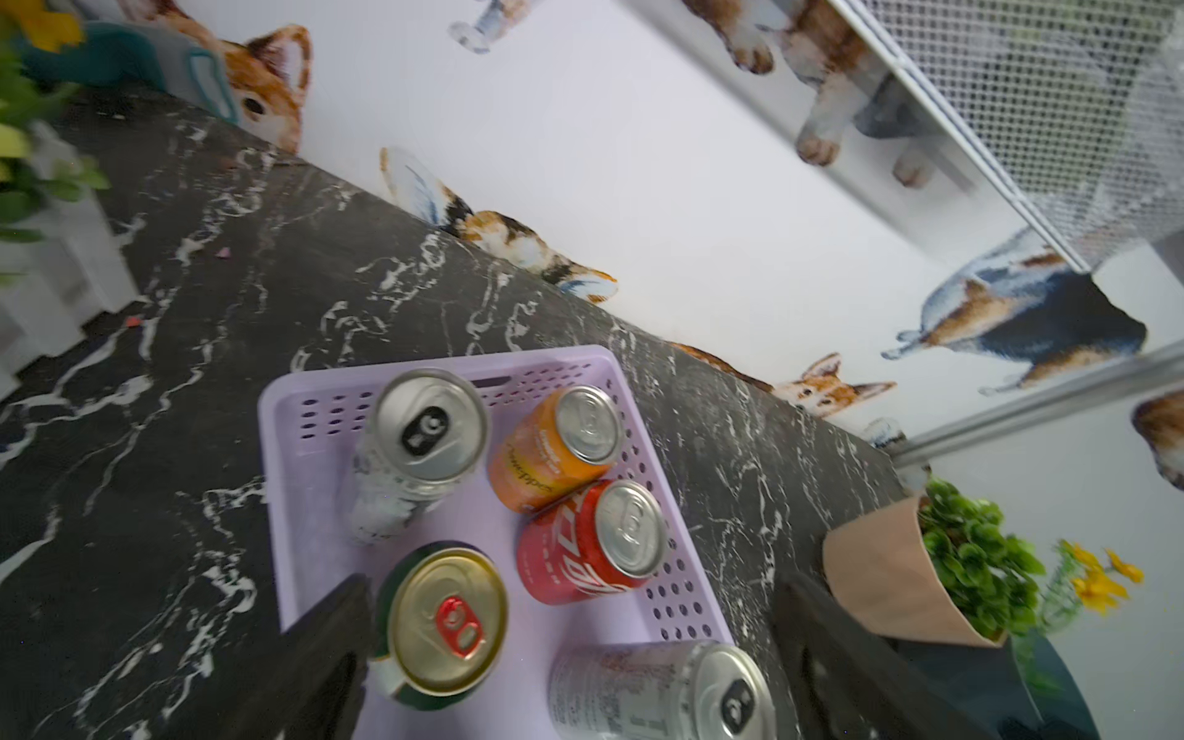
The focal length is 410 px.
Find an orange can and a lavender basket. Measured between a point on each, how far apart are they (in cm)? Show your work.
Orange can: pixel (561, 448), depth ~ 26.6 cm
Lavender basket: pixel (314, 407), depth ~ 24.8 cm
Gap across the image ~ 14.9 cm
Depth gap = 26.6 - 24.8 = 1.8 cm
Distance = sqrt(gap across the image**2 + depth gap**2) = sqrt(14.9**2 + 1.8**2) = 15.0 cm
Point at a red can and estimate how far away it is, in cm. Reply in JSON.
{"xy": [594, 543], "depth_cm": 24.8}
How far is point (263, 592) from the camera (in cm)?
24.4
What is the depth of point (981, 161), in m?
0.252
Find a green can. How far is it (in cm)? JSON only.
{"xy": [441, 607], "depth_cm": 18.8}
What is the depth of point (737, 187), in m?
0.413
